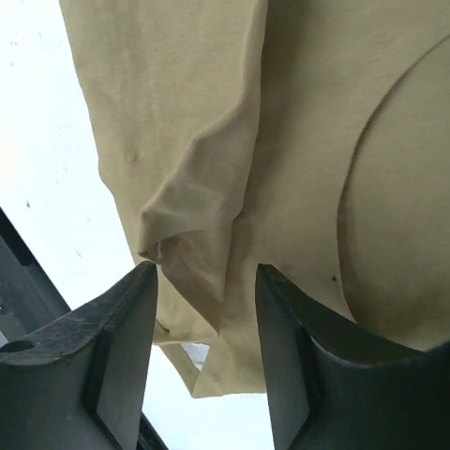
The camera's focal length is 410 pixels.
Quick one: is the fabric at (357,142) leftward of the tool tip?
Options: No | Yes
No
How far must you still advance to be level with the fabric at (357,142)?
17 millimetres
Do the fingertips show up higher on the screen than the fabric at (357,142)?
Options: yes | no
no
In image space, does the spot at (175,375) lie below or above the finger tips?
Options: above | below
below
